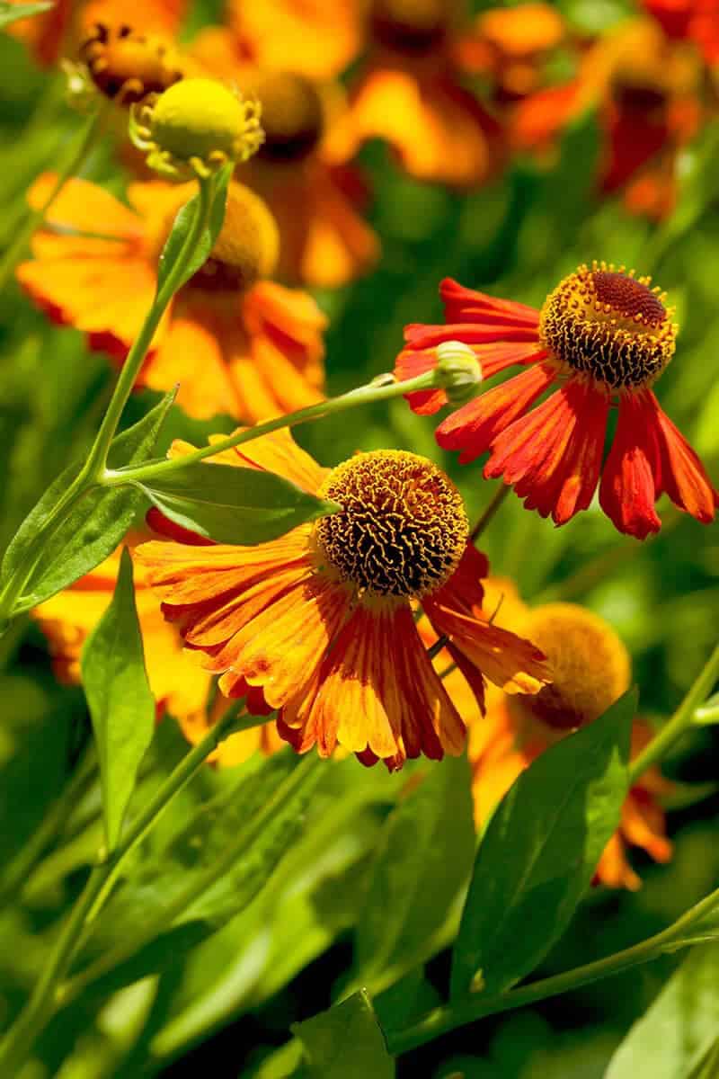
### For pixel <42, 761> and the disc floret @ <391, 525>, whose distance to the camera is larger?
pixel <42, 761>

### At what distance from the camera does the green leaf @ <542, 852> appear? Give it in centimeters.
approx. 29.7 centimetres

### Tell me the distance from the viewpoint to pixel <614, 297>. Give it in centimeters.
approx. 30.4 centimetres

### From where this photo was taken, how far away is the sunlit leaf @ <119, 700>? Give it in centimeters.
approx. 28.7 centimetres

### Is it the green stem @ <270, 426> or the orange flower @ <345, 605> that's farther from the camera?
the orange flower

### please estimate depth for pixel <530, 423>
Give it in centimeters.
approx. 28.1 centimetres

